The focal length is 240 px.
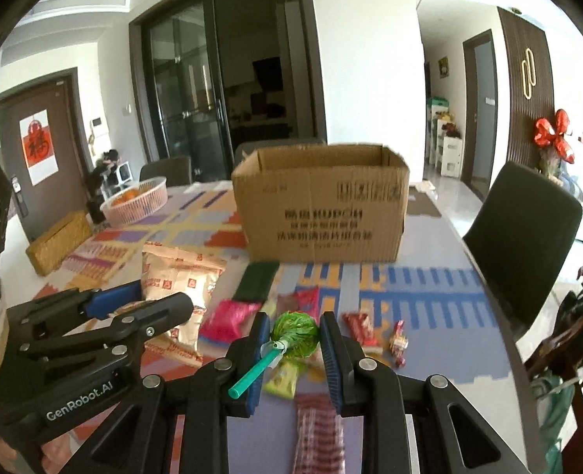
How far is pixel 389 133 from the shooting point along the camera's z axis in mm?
1252

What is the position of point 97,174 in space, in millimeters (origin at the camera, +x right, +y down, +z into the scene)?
(-1867, -648, 1713)

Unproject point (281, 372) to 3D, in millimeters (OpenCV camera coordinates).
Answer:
(-10, 129, 204)

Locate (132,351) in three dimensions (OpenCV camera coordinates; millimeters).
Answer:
(-62, 42, 70)

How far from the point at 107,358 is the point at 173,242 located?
464 millimetres

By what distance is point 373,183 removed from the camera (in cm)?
27.8

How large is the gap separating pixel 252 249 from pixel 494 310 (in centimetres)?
36.9

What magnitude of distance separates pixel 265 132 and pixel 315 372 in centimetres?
314.9

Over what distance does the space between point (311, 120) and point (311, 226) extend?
1370mm

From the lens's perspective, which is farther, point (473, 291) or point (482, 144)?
point (482, 144)

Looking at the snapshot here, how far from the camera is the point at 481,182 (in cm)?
256.0

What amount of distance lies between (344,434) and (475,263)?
333mm

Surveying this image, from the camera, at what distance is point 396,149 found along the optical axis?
4.243 ft

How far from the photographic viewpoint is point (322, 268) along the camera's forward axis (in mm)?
356

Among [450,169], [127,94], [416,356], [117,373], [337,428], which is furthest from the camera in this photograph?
[450,169]

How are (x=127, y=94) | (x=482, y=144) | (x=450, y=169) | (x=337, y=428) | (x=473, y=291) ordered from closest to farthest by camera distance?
(x=337, y=428) → (x=473, y=291) → (x=127, y=94) → (x=482, y=144) → (x=450, y=169)

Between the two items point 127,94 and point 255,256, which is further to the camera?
point 127,94

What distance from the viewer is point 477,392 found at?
5.90 inches

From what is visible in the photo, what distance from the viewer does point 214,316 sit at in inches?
10.16

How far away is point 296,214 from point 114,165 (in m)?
2.292

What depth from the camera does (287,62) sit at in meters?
1.376

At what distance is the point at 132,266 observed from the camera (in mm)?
421
